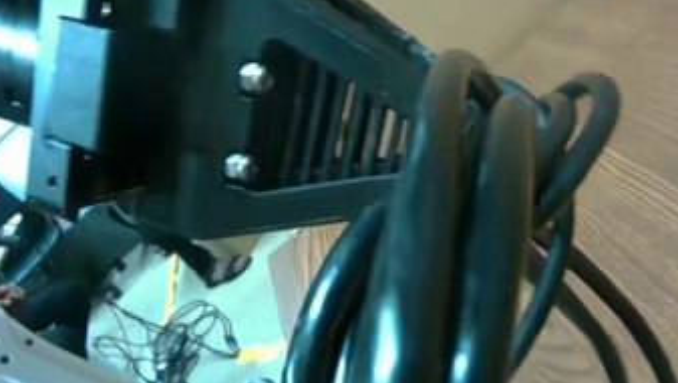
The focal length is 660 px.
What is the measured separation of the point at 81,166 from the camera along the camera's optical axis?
0.14 meters

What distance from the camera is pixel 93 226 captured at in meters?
3.74

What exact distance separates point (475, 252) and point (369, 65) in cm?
8.1

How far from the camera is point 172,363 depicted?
2863 mm

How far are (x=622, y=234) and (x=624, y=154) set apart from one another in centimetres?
10.7

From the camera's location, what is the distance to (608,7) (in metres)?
0.86

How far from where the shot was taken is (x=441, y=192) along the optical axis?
72 millimetres

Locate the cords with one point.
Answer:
(443, 283)

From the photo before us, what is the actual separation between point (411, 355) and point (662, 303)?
0.51 m

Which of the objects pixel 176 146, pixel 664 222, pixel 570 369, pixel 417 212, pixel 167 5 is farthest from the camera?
pixel 664 222

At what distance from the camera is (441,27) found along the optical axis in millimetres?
938

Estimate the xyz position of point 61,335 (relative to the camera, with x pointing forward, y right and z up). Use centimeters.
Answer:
(195.8, -83.3, -43.1)

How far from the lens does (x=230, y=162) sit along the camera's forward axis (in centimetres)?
15.3

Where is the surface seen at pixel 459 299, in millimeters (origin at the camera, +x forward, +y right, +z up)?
(68, 12, -11)

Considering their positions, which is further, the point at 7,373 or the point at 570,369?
the point at 570,369

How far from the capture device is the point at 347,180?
0.502ft

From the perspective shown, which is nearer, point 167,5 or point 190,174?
point 167,5

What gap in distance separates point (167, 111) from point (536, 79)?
2.521 ft
